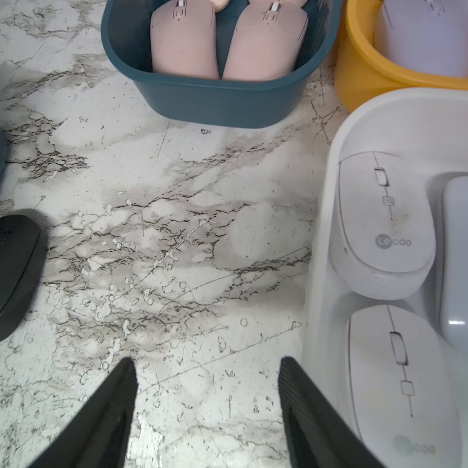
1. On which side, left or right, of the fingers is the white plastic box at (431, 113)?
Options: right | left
right
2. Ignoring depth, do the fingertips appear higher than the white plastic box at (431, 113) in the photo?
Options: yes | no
no
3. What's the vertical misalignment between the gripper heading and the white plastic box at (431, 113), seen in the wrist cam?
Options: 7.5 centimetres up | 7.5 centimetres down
7.5 centimetres up
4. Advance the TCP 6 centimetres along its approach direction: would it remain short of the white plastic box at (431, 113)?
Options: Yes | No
Yes
